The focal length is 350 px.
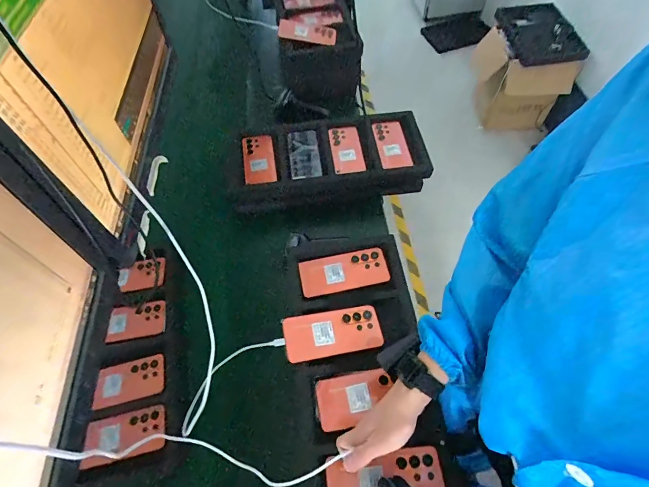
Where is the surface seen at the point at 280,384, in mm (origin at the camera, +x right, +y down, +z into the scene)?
(-73, 237, 587)

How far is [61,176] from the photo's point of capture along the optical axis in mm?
269

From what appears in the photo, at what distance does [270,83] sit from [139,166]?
776 mm

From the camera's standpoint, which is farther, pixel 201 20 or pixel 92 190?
pixel 201 20

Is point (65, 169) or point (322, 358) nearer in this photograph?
point (65, 169)

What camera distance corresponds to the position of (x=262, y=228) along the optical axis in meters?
0.817

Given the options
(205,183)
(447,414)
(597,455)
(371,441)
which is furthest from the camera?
(205,183)

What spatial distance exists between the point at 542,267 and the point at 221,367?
49.9 cm

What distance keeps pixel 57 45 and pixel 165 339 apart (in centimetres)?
62.2

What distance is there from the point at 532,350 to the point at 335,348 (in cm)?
36.9

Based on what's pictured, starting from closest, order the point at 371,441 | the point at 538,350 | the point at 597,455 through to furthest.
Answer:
the point at 597,455 → the point at 538,350 → the point at 371,441

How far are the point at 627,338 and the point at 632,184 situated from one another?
97 millimetres

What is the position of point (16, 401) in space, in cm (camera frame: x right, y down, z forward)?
(-19.4, 9.9, 22.1)

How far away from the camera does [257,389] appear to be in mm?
579

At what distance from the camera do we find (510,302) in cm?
33.7

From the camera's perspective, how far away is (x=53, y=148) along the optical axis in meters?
0.265

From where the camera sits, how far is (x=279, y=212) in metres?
0.877

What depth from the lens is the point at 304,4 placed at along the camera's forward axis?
122.8 cm

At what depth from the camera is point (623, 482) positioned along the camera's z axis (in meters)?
0.240

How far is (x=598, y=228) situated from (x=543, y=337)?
4.06 inches

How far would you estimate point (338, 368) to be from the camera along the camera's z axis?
0.611 meters

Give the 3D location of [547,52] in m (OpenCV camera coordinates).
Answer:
(0.882, -0.755, 1.386)

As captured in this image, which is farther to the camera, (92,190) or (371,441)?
(371,441)
